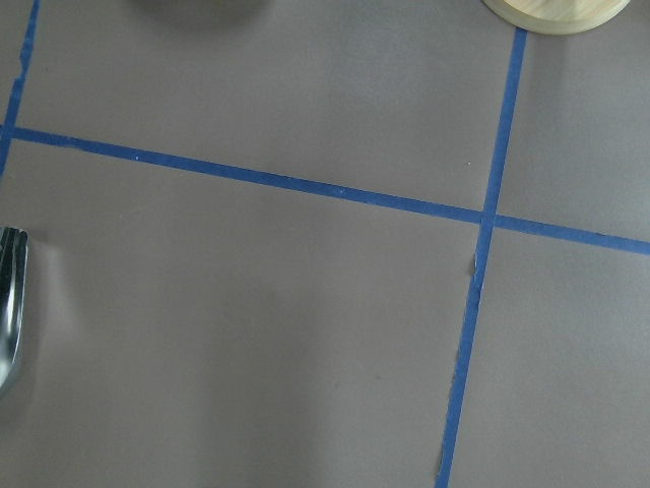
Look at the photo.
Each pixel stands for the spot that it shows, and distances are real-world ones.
* **the spot at (604, 54) to the spot at (488, 136) straight line:** 4.6 in.
* **the spot at (604, 54) depth (from camera):** 14.9 in.
* **the spot at (446, 411) distance from viewpoint:** 14.4 in.
* **the spot at (488, 136) camera depth:** 14.8 in.
* **the spot at (315, 443) depth value:** 14.4 in.
* **the spot at (336, 137) depth value:** 15.0 in.
